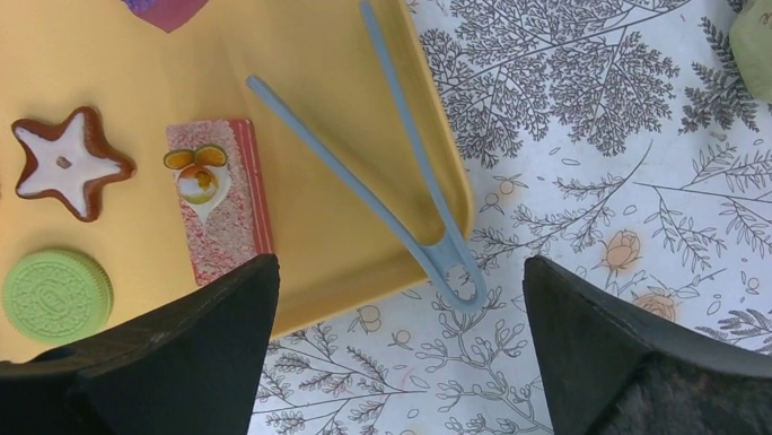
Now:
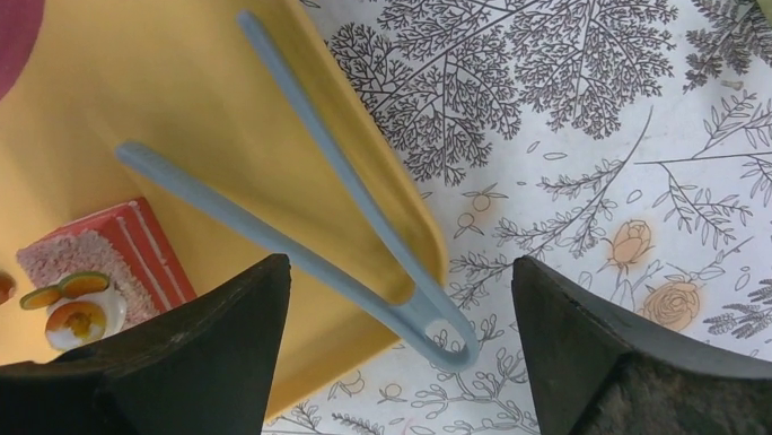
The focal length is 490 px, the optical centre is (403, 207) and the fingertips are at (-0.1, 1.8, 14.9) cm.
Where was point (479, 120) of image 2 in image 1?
[516, 120]
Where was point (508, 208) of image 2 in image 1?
[527, 196]
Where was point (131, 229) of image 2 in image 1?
[244, 135]
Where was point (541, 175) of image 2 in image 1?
[557, 175]
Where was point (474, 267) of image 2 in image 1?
[491, 240]
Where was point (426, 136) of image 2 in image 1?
[473, 124]
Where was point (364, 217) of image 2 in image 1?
[421, 175]
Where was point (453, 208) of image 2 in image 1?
[483, 186]
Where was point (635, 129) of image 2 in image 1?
[637, 155]
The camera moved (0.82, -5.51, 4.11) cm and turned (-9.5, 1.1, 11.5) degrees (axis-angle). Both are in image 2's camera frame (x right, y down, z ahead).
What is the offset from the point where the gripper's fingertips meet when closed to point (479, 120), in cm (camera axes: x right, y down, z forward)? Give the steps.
Same point in image 1: (516, 120)
Lens distortion: small
With the camera's turn undone = (516, 120) rotated by (9.5, -1.1, -11.5) degrees = (483, 13)
Shift in y = 13 - 120 = -107 px
Pixels from centre = 13 - 207 = -194 px
Depth = (focal length * move down - pixels from centre * move ahead) / shift = (490 * (-5.51) - (-194) * 4.11) / (-107) = (-2699.9 - (-797.34)) / (-107) = -1902.56 / (-107) = 17.8 cm
Right of the camera = (x - centre x) * depth / focal length = (479 - 403) * 17.8 / 490 = 2.8 cm
Down from the camera = (y - centre y) * depth / focal length = (120 - 207) * 17.8 / 490 = -3.2 cm
Offset = (right, down, depth) - fingertips = (2.8, -3.2, 17.8) - (-0.1, 1.8, 14.9) = (2.9, -5.0, 2.9) cm
Would closing now pinch that exact spot? no
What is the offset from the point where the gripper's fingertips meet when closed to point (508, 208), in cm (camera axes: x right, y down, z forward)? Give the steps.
Same point in image 1: (527, 196)
Lens distortion: small
With the camera's turn undone = (527, 196) rotated by (9.5, -1.1, -11.5) degrees = (507, 90)
Shift in y = 90 - 208 = -118 px
Pixels from centre = 90 - 207 = -117 px
Depth = (focal length * move down - pixels from centre * move ahead) / shift = (490 * (-5.51) - (-117) * 4.11) / (-118) = (-2699.9 - (-480.87)) / (-118) = -2219.03 / (-118) = 18.8 cm
Right of the camera = (x - centre x) * depth / focal length = (508 - 403) * 18.8 / 490 = 4.0 cm
Down from the camera = (y - centre y) * depth / focal length = (208 - 207) * 18.8 / 490 = 0.0 cm
Offset = (right, down, depth) - fingertips = (4.0, 0.0, 18.8) - (-0.1, 1.8, 14.9) = (4.1, -1.8, 3.9) cm
Would closing now pinch that exact spot? no
